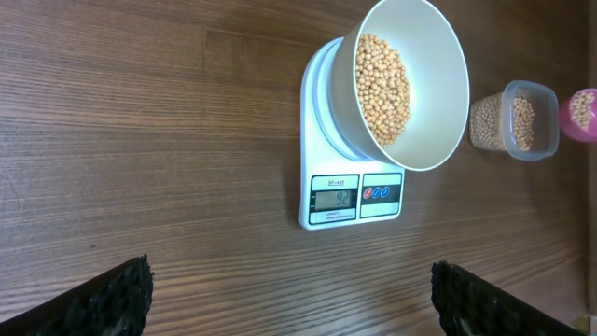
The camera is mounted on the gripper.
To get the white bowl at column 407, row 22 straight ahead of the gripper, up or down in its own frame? Up.
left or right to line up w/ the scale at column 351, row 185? Right.
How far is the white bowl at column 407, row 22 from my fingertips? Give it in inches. Approx. 12.3 in.
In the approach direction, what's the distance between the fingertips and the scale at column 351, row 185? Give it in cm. Approx. 23.6 cm.
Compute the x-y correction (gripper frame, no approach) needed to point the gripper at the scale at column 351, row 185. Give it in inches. 2.4 in right, 3.9 in down.
